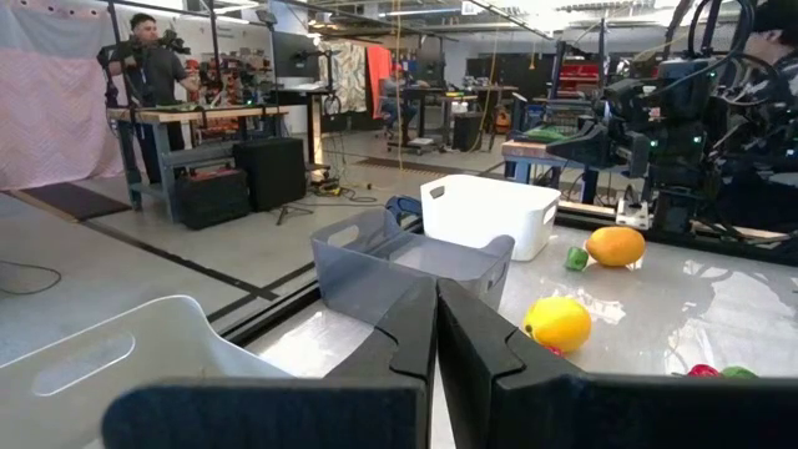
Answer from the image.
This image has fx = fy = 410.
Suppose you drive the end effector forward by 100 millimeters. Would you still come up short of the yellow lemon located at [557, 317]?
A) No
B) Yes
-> B
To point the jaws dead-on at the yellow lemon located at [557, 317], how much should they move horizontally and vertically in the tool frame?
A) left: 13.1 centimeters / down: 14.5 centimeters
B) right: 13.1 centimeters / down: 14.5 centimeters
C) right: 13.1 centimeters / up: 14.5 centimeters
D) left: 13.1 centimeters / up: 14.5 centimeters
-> B
